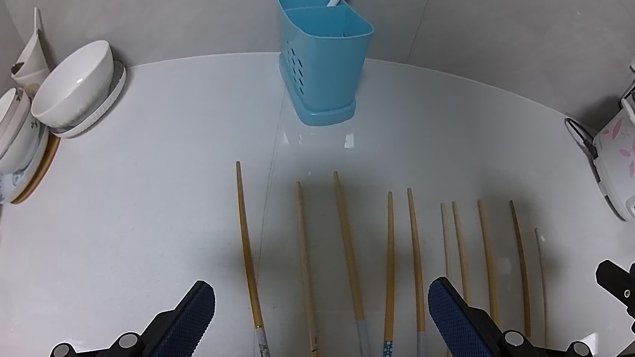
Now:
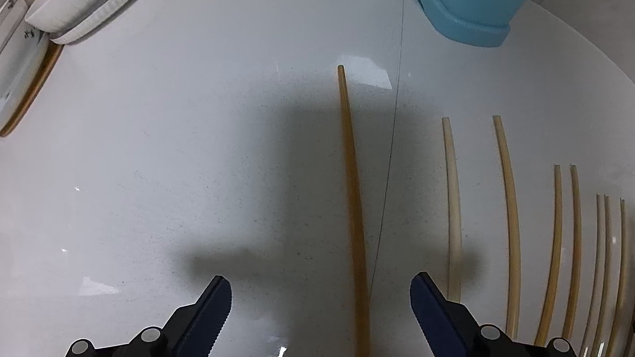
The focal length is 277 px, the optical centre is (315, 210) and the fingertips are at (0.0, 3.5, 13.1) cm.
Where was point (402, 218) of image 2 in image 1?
[272, 241]
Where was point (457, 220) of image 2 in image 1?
[304, 239]
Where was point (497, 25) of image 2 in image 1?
[343, 106]
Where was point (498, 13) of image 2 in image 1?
[340, 98]
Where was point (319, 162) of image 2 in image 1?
[227, 217]
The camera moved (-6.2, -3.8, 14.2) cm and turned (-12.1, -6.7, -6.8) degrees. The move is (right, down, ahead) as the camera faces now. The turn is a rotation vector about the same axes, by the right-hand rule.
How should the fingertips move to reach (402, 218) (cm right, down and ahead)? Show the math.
Same point in image 1: (272, 241)
Lens distortion: small
Corrected for the turn = (272, 241) rotated by (12.1, 6.7, 6.8) degrees = (305, 179)
Shift in x = 305 − 402 = -97 px
Pixels from centre = 305 − 315 = -10 px
Depth = (focal length × move right − pixels from centre × move ahead) / shift = (277 × (-6.2) − (-10) × 14.2) / (-97) = (-1717.4 − (-142)) / (-97) = -1575.4 / (-97) = 16.2 cm
Right of the camera ≈ 5.3 cm
Down from the camera ≈ 0.5 cm
Offset = (right, down, depth) − fingertips = (5.3, 0.5, 16.2) − (0.0, 3.5, 13.1) = (5.3, -3.0, 3.1) cm
Between the fingers? no
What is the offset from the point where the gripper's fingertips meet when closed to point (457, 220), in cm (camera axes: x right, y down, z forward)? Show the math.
Same point in image 1: (304, 239)
Lens distortion: too large to triangulate
Depth by eye ≈ 15.3 cm
Right of the camera ≈ 8.6 cm
Down from the camera ≈ 0.6 cm
Offset = (right, down, depth) − fingertips = (8.6, 0.6, 15.3) − (0.0, 3.5, 13.1) = (8.6, -2.9, 2.2) cm
Between the fingers? no
